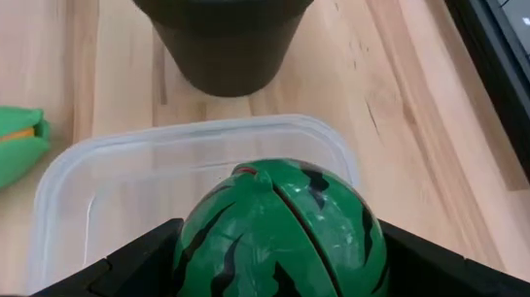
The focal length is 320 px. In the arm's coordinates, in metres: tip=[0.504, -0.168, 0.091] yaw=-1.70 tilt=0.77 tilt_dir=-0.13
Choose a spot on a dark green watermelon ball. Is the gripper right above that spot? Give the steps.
Dark green watermelon ball: at (281, 276)
Where the gripper would land: (281, 230)
Gap right in the picture ≈ -0.004 m
Gap up in the picture ≈ -0.020 m
Picture right, in the arm's axes = (cos(yaw), sin(yaw)) = (cos(-1.70), sin(-1.70)) = (-0.129, -0.992)
Picture up, in the arm's axes = (-sin(yaw), cos(yaw)) = (0.992, -0.129)
Move = gap right × picture right + gap up × picture up = -0.004 × (-0.129, -0.992) + (-0.020) × (0.992, -0.129) = (-0.019, 0.007) m
Goal = tip + move = (0.504, -0.168) + (-0.019, 0.007) = (0.485, -0.161) m
Length of the move = √((-0.019)² + 0.007²) = 0.02025 m
Lined up (within 0.02 m)? 0.02025 ≥ 0.02, so no
